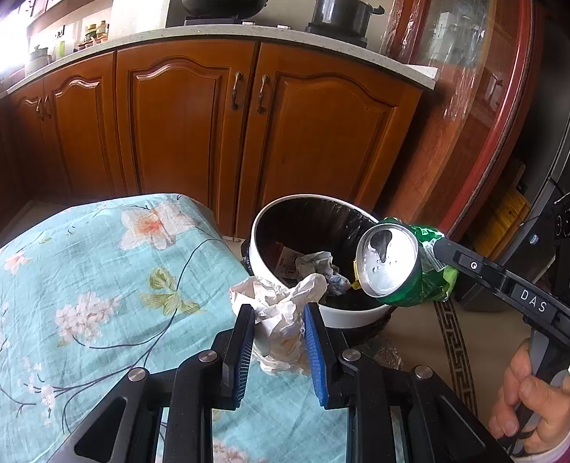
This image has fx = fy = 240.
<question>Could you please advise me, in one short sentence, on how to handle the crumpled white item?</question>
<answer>Grip it gently but securely so that it doesn't slip or tear.</answer>
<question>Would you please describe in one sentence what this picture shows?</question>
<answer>In a kitchen with brown wooden cabinets, black gripper fingers are by a crumpled white item above a light blue floral cloth, with a white bin and a shiny green object with a round silvery end beyond.</answer>
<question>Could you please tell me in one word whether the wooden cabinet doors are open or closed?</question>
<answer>Closed</answer>
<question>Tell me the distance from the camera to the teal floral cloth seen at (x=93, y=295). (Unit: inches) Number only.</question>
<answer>7.3</answer>
